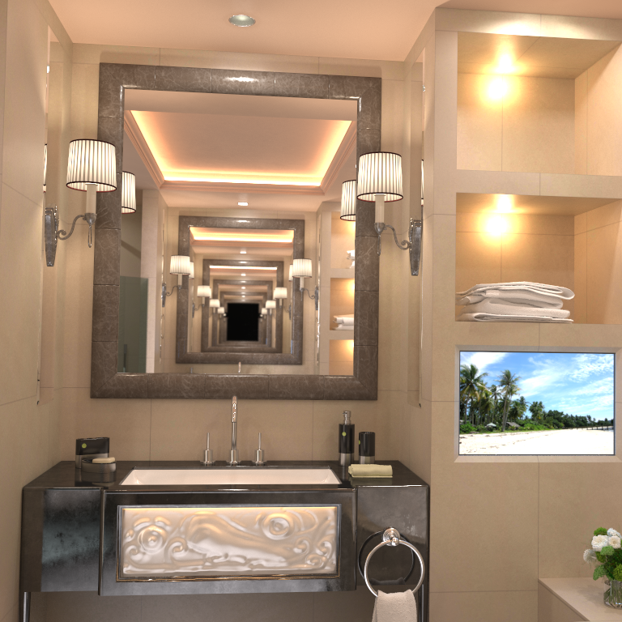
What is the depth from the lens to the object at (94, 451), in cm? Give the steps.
Edges: (75, 451), (109, 451)
Physical size across the view: about 12.6 cm
Size in pixels = 109 - 75 = 34 px
Focal length: about 720 px
Distance from the camera = focal length * physical size / size in pixels = 720 * 12.6 / 34 = 266.8 cm
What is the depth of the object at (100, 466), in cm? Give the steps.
Edges: (82, 465), (115, 465)
Physical size across the view: about 12.1 cm
Size in pixels = 115 - 82 = 33 px
Distance from the camera = focal length * physical size / size in pixels = 720 * 12.1 / 33 = 264.0 cm
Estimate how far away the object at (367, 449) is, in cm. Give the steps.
Edges: (366, 431), (366, 464)
Physical size across the view: about 12.4 cm
Size in pixels = 464 - 431 = 33 px
Distance from the camera = focal length * physical size / size in pixels = 720 * 12.4 / 33 = 270.5 cm
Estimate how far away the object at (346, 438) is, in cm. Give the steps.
Edges: (347, 410), (345, 467)
Physical size across the view: about 22.0 cm
Size in pixels = sqrt((347 - 345)^2 + (467 - 410)^2) = 57 px
Distance from the camera = focal length * physical size / size in pixels = 720 * 22.0 / 57 = 277.9 cm
